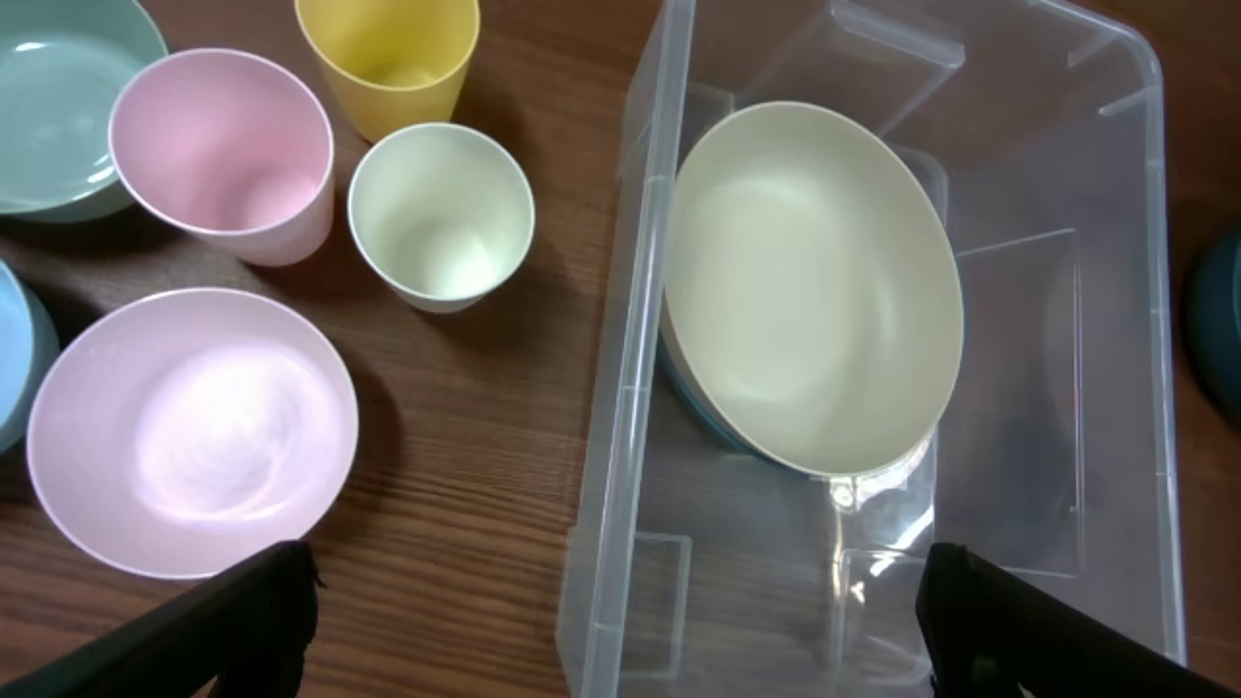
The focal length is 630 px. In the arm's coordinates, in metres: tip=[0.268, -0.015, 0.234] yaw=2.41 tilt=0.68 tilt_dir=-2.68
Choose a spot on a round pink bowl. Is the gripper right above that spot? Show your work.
Round pink bowl: at (190, 439)
Spot straight below the gripper: (485, 489)
Error right in the image ~ -0.137 m
Error up in the image ~ 0.024 m
Image right, in the arm's axes = (cos(yaw), sin(yaw)) = (cos(2.41), sin(2.41)) = (-0.744, 0.668)
Image up, in the arm's axes = (-sin(yaw), cos(yaw)) = (-0.668, -0.744)
Move = error right * image right + error up * image up = -0.137 * (-0.744, 0.668) + 0.024 * (-0.668, -0.744) = (0.086, -0.109) m
New position = tip + move = (0.268, -0.015) + (0.086, -0.109) = (0.354, -0.124) m
Distance to move = sqrt(0.086**2 + (-0.109)**2) = 0.139 m
Lined up (within 0.02 m)? 0.139 >= 0.02, so no
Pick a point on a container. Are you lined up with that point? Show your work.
Container: at (743, 565)
Spot straight below the gripper: (485, 489)
Error right in the image ~ 0.149 m
Error up in the image ~ -0.043 m
Image right, in the arm's axes = (cos(yaw), sin(yaw)) = (cos(2.41), sin(2.41)) = (-0.744, 0.668)
Image up, in the arm's axes = (-sin(yaw), cos(yaw)) = (-0.668, -0.744)
Move = error right * image right + error up * image up = 0.149 * (-0.744, 0.668) + (-0.043) * (-0.668, -0.744) = (-0.082, 0.132) m
New position = tip + move = (0.268, -0.015) + (-0.082, 0.132) = (0.186, 0.117) m
Distance to move = sqrt((-0.082)**2 + 0.132**2) = 0.155 m
Lined up (within 0.02 m)? 0.155 >= 0.02, so no
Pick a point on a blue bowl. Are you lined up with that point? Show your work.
Blue bowl: at (28, 332)
Spot straight below the gripper: (485, 489)
Error right in the image ~ -0.184 m
Error up in the image ~ 0.064 m
Image right, in the arm's axes = (cos(yaw), sin(yaw)) = (cos(2.41), sin(2.41)) = (-0.744, 0.668)
Image up, in the arm's axes = (-sin(yaw), cos(yaw)) = (-0.668, -0.744)
Move = error right * image right + error up * image up = -0.184 * (-0.744, 0.668) + 0.064 * (-0.668, -0.744) = (0.094, -0.171) m
New position = tip + move = (0.268, -0.015) + (0.094, -0.171) = (0.362, -0.186) m
Distance to move = sqrt(0.094**2 + (-0.171)**2) = 0.195 m
Lined up (within 0.02 m)? 0.195 >= 0.02, so no
